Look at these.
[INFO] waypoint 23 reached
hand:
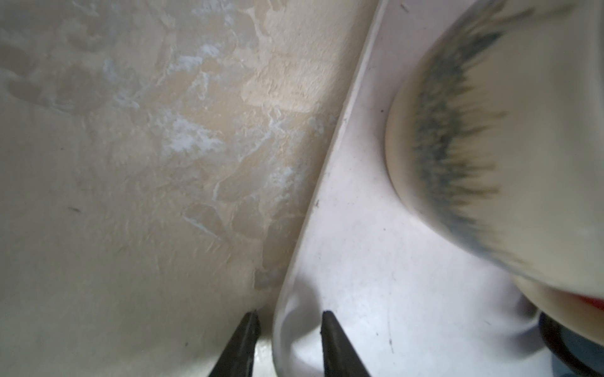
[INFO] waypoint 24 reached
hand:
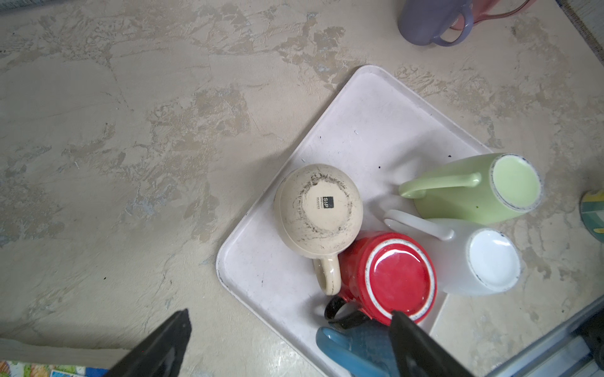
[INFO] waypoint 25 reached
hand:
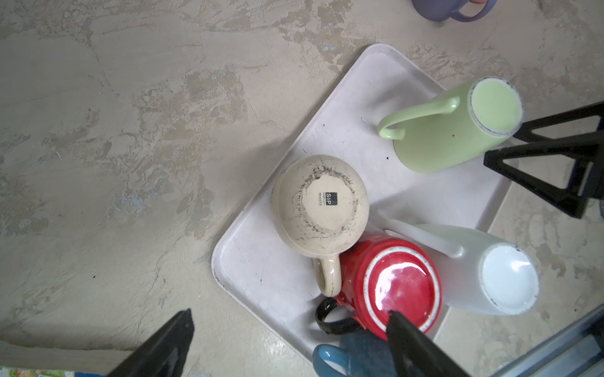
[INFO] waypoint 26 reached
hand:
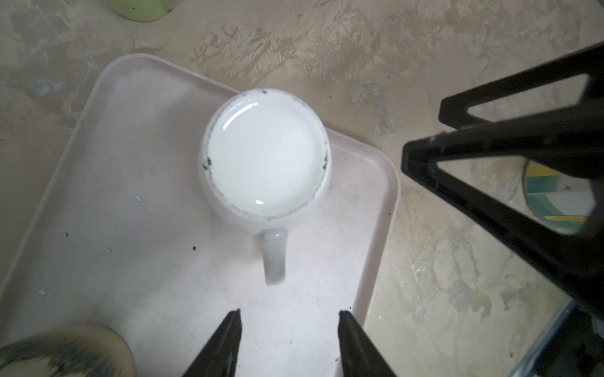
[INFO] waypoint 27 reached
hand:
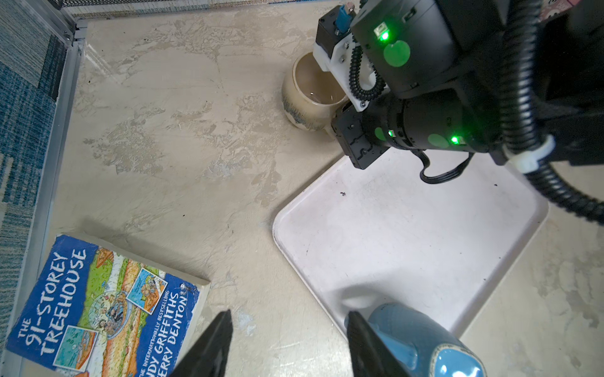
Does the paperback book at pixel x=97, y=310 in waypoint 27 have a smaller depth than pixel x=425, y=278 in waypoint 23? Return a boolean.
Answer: false
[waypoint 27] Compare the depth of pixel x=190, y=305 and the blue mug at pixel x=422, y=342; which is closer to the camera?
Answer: blue mug at pixel x=422, y=342
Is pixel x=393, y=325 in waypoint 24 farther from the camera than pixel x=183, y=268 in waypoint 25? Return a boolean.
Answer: false
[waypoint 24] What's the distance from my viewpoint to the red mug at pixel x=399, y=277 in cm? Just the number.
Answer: 20.2
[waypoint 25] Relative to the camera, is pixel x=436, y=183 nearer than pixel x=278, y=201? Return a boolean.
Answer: false
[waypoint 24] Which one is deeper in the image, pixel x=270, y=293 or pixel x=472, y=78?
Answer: pixel x=472, y=78
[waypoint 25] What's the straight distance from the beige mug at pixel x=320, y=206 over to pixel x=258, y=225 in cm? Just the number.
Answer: 10.8
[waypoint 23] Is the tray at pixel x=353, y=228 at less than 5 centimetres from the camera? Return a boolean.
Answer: false
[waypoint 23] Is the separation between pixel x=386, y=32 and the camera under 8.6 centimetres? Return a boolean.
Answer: false
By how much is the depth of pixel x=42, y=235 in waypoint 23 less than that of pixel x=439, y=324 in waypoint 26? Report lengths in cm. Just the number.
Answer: 11.5
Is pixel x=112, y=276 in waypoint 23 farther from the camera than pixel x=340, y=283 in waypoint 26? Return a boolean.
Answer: false
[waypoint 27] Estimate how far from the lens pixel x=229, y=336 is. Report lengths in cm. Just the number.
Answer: 8.9
